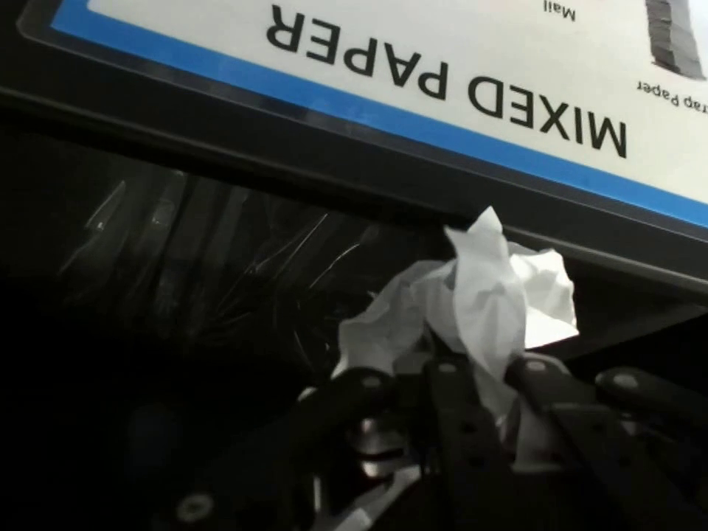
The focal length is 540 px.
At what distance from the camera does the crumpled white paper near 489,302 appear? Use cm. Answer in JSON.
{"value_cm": 14.4}
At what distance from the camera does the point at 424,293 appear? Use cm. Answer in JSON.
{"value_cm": 15.4}
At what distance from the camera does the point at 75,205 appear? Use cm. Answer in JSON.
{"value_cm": 35.8}
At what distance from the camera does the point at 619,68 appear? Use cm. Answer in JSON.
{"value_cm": 23.3}
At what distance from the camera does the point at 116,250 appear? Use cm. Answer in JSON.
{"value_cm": 46.1}
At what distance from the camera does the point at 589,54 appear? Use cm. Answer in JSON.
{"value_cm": 23.1}
